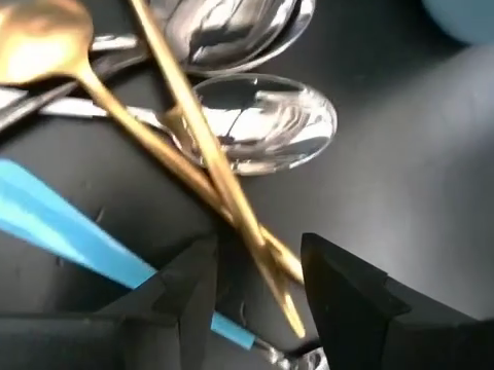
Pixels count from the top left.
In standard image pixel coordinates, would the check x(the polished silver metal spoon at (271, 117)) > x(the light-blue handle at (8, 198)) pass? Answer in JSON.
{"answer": "yes"}
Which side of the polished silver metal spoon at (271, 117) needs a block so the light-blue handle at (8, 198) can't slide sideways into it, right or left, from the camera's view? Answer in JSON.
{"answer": "left"}
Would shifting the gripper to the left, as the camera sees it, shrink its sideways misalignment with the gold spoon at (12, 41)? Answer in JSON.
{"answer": "yes"}
